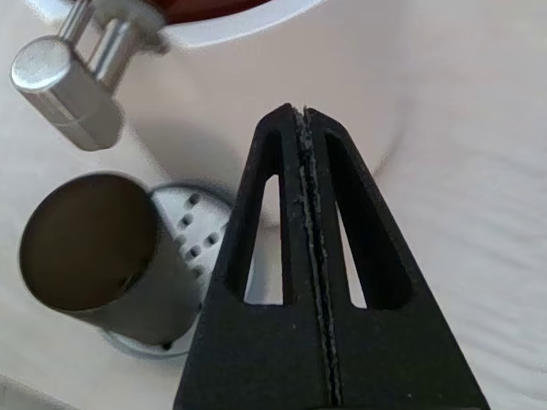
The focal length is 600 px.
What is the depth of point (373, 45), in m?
0.30
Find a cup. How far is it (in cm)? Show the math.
Position in the image: (89, 229)
Edges: (91, 323), (142, 186)
Apparent size = sqrt((142 - 91)^2 + (323 - 186)^2) = 146 px
Physical size ≈ 7.3 cm
Depth = focal length * physical size / apparent size = 600 * 7.3 / 146 = 30.0 cm
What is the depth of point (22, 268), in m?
0.30
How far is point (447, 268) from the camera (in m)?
0.41
